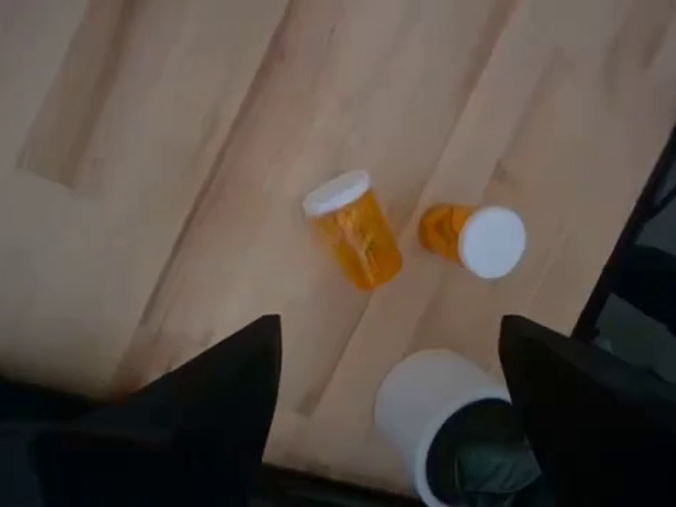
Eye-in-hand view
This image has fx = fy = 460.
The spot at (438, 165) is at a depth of 33.1 centimetres.
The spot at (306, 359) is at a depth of 32.8 centimetres.
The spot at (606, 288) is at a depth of 39.9 centimetres.
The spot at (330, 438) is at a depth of 34.6 centimetres.
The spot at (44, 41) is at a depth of 24.8 centimetres.
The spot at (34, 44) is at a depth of 24.7 centimetres.
